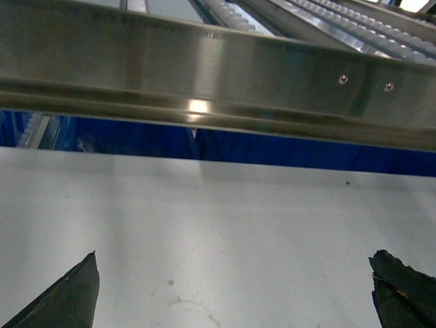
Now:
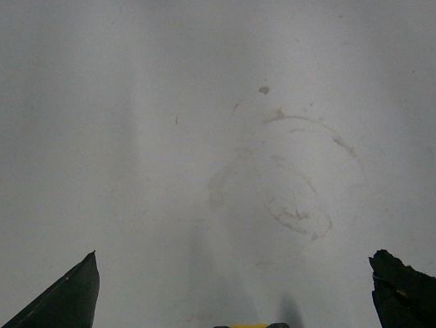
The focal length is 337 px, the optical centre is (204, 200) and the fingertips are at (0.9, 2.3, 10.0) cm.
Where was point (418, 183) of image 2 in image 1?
out of view
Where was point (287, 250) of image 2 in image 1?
out of view
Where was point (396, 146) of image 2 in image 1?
[243, 320]
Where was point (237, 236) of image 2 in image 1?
out of view
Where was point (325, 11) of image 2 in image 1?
[212, 229]
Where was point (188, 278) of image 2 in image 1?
out of view
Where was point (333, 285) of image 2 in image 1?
out of view
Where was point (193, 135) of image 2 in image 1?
[125, 312]
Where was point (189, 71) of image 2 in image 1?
[127, 268]
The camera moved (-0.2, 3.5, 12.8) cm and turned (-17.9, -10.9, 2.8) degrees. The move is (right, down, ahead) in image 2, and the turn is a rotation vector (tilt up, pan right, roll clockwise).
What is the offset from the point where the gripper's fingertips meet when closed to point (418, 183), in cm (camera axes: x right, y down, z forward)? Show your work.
Match in image 1: out of view, so can't triangulate
Depth ~ 15.5 cm
Right of the camera = (x - centre x) * depth / focal length = (418 - 204) * 15.5 / 337 = 9.8 cm
Down from the camera = (y - centre y) * depth / focal length = (183 - 200) * 15.5 / 337 = -0.8 cm
From the fingertips = (right, down, depth) - fingertips = (9.8, -0.8, 15.5) - (0.9, 2.3, 10.0) = (8.9, -3.1, 5.5) cm
Is that point where the fingertips would close? no
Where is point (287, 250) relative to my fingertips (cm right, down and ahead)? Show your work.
Match in image 1: out of view, so can't triangulate
Depth ~ 14.2 cm
Right of the camera = (x - centre x) * depth / focal length = (287 - 204) * 14.2 / 337 = 3.5 cm
Down from the camera = (y - centre y) * depth / focal length = (250 - 200) * 14.2 / 337 = 2.1 cm
From the fingertips = (right, down, depth) - fingertips = (3.5, 2.1, 14.2) - (0.9, 2.3, 10.0) = (2.6, -0.2, 4.2) cm
Is that point where the fingertips would close? no
